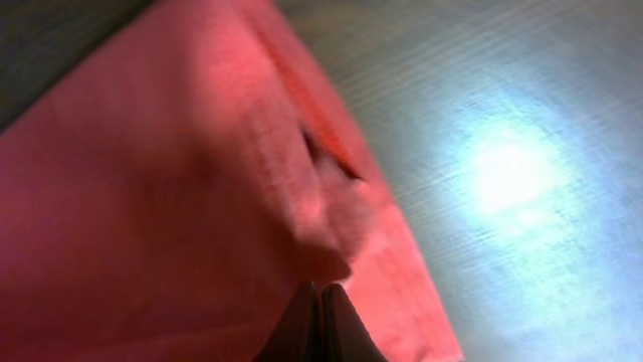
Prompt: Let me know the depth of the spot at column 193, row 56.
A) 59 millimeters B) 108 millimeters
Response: B) 108 millimeters

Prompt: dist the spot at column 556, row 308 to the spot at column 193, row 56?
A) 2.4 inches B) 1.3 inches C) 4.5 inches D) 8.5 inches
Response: D) 8.5 inches

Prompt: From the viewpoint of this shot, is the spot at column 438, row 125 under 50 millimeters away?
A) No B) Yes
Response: A) No

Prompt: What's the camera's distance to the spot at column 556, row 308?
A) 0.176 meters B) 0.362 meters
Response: A) 0.176 meters

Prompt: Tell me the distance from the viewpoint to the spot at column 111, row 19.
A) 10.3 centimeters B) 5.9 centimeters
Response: A) 10.3 centimeters

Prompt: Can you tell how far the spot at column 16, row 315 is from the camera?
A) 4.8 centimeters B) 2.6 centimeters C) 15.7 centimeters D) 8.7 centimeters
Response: C) 15.7 centimeters

